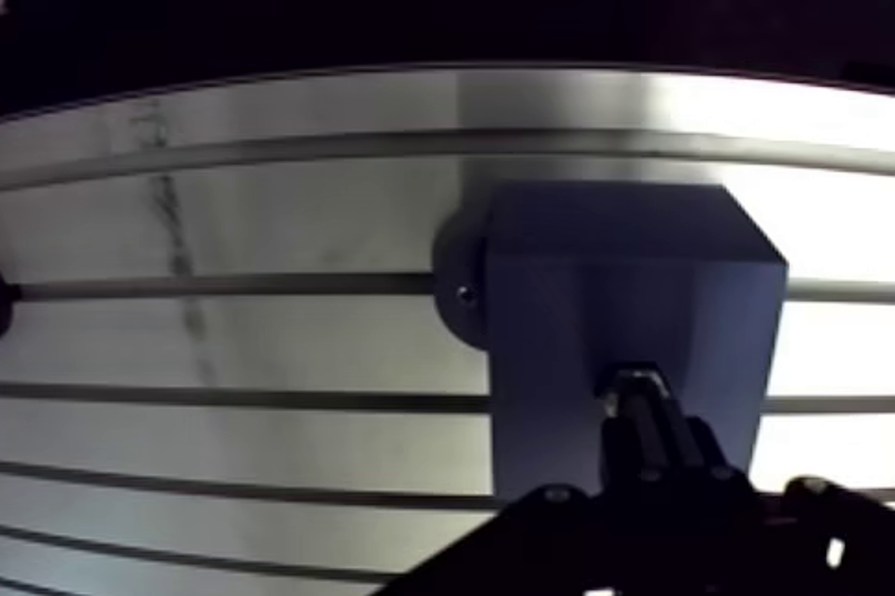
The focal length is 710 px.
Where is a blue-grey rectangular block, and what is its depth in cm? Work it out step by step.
Location: (636, 269)
Edge pixels: (488, 339), (773, 339)
Size in the image = 773 - 488 = 285 px
Actual size ≈ 7.3 cm
Depth = focal length · actual size / size in the image = 710 · 7.3 / 285 = 18.2 cm
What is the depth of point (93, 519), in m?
0.312
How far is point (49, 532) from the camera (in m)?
0.320
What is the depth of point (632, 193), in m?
0.213
